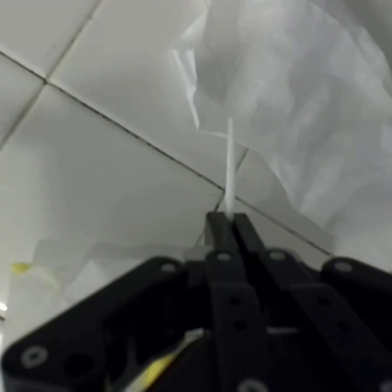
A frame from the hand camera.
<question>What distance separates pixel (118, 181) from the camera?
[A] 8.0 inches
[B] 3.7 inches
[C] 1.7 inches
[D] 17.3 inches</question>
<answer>[A] 8.0 inches</answer>
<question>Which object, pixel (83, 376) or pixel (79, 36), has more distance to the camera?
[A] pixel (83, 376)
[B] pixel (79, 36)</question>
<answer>[B] pixel (79, 36)</answer>
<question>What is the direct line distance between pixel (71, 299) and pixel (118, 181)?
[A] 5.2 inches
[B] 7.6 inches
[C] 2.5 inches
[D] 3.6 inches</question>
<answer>[C] 2.5 inches</answer>
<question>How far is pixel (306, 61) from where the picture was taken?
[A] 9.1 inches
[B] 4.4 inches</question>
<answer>[A] 9.1 inches</answer>
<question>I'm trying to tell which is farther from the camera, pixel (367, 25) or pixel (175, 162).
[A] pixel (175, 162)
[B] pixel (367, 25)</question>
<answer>[B] pixel (367, 25)</answer>
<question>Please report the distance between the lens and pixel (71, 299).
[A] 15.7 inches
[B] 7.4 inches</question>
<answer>[B] 7.4 inches</answer>
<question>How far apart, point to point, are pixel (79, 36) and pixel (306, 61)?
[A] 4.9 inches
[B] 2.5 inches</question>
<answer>[A] 4.9 inches</answer>
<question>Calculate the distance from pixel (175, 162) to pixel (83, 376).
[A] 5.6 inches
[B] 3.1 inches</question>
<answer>[A] 5.6 inches</answer>
